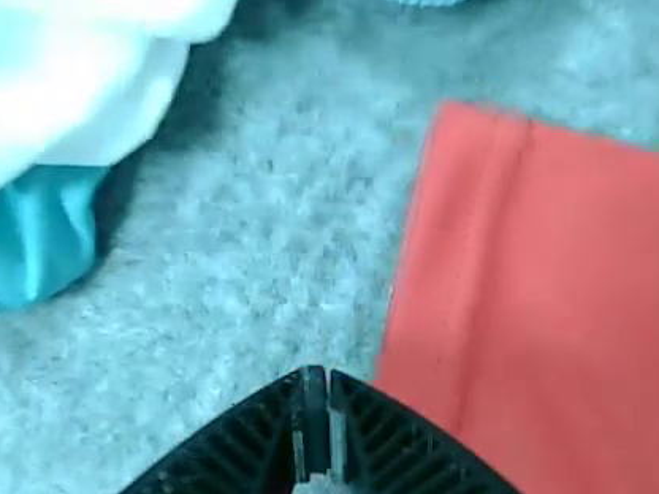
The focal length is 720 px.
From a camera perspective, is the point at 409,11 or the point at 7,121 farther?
the point at 409,11

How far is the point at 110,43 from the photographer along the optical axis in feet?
0.420

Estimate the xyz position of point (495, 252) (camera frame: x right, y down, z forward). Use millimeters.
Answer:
(33, 1, 144)

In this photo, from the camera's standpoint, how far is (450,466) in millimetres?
99

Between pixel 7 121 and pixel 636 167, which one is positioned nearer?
pixel 7 121

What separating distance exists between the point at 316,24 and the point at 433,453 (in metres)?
0.093

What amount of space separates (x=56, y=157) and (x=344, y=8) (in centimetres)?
6.5

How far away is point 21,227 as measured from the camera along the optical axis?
0.140 m

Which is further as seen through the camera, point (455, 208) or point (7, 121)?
point (455, 208)

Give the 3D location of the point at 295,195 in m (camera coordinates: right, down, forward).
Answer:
(-0.007, -0.011, 0.152)

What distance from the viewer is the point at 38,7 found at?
0.411 feet

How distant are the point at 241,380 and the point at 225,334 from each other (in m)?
0.010

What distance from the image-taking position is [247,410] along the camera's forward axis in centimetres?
11.4

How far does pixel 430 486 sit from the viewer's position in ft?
0.313

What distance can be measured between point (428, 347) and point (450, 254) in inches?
0.78

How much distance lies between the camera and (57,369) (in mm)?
154

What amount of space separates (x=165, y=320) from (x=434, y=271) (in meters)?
0.058

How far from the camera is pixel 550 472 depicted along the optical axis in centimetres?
13.8

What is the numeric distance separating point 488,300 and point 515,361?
13 mm

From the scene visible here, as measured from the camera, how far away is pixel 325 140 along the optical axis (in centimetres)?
15.1

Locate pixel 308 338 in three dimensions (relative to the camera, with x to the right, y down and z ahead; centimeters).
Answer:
(-0.5, 1.9, 15.1)
